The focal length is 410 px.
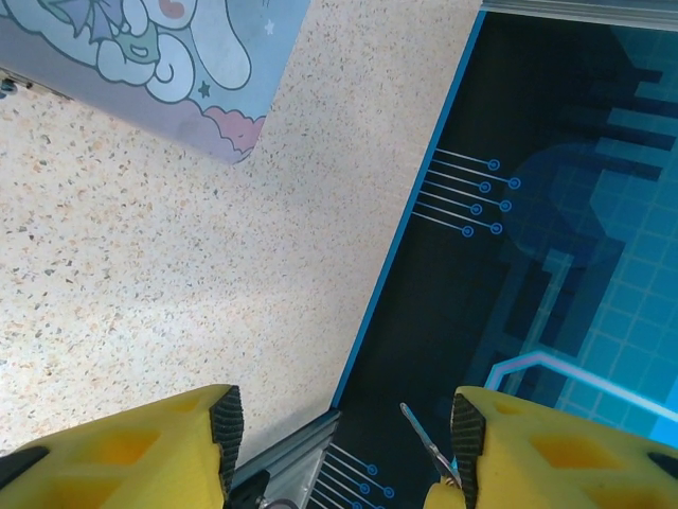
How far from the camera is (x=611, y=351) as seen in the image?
1.849 ft

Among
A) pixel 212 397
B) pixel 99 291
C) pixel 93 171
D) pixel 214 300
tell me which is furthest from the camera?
pixel 214 300

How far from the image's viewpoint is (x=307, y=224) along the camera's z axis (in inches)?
15.81

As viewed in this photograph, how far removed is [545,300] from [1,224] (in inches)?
24.59

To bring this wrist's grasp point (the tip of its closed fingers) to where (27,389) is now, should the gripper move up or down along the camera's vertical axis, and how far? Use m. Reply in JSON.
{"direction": "down", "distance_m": 0.037}

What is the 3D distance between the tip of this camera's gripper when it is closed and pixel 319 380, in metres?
0.510

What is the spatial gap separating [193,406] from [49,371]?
0.645 ft

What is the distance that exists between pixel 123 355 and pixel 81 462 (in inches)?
8.98

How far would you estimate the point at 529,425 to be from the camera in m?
0.070

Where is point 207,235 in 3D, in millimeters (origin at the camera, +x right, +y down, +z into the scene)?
(-93, -13, 290)

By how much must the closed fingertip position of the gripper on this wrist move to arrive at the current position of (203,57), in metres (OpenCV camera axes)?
(-0.050, -0.105, 0.055)

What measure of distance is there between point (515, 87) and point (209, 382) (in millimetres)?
608

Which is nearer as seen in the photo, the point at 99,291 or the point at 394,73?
the point at 99,291

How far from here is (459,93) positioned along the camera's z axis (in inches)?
26.66

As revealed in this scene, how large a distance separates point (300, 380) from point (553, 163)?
0.480 m

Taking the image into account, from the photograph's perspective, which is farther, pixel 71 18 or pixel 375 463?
pixel 375 463

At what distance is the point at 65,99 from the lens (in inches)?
7.17

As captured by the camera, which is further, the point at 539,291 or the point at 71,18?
the point at 539,291

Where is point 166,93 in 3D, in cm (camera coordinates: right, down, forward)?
(-5.9, -5.5, 14.1)

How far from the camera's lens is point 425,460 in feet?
2.161

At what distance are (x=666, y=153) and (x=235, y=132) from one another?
623 millimetres

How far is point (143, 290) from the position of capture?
0.258 m

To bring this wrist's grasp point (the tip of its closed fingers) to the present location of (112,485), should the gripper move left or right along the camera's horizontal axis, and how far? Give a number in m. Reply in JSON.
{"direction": "left", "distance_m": 0.033}

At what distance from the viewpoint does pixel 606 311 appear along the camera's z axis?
1.869 ft

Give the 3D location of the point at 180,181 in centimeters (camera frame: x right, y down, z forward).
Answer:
(-9.7, -4.4, 25.3)

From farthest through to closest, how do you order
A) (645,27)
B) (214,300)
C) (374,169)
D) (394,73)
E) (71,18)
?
(645,27) > (374,169) > (394,73) > (214,300) > (71,18)

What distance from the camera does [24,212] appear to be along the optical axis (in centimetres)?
18.4
